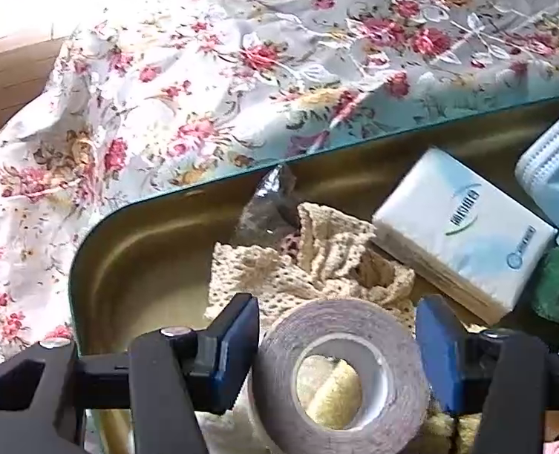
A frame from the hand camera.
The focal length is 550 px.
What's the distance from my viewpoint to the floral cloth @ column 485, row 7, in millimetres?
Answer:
Approx. 339 mm
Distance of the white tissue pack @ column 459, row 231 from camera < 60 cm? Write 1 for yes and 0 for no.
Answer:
1
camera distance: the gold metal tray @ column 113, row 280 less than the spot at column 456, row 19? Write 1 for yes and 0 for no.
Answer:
1
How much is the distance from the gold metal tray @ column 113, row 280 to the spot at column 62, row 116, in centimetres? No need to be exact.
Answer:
Approx. 16 cm
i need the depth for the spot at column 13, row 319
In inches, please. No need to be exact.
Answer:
Approx. 12 in
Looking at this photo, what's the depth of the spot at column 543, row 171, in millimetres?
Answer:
Approx. 242 mm
